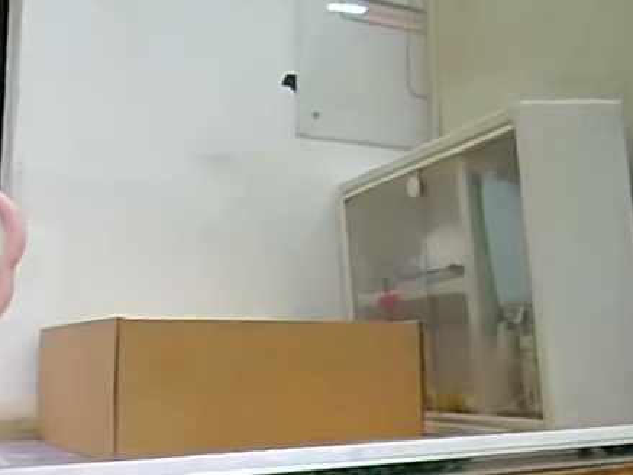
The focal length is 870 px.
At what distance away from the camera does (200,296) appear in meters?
0.98

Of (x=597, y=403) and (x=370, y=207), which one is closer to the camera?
(x=597, y=403)

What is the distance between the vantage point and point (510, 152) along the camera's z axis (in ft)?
2.35

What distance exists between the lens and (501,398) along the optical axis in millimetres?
749

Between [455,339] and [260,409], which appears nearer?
[260,409]

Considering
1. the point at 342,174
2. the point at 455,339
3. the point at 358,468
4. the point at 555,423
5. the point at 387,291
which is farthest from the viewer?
the point at 342,174

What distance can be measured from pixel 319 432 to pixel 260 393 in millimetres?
60

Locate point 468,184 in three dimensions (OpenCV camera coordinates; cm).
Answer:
(13.6, -4.7, 78.2)

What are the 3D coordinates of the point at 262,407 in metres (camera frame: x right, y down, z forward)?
(-0.044, 0.140, 0.719)

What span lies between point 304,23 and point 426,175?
27.8cm

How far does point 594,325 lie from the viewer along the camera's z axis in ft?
2.23

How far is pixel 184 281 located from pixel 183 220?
6.9 centimetres

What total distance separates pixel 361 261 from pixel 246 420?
0.973ft

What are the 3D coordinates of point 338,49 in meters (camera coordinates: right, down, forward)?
(0.026, -0.223, 1.036)

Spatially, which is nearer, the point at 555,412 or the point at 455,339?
the point at 555,412

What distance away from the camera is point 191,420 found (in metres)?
0.71

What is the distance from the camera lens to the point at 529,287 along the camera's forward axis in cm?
69.1

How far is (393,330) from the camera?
719mm

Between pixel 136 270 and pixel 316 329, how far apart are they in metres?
0.32

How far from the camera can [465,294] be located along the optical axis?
79.6 centimetres

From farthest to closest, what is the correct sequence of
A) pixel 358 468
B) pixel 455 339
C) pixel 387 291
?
pixel 387 291 > pixel 455 339 > pixel 358 468

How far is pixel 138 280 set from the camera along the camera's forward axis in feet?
3.19

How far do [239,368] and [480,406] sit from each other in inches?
8.76
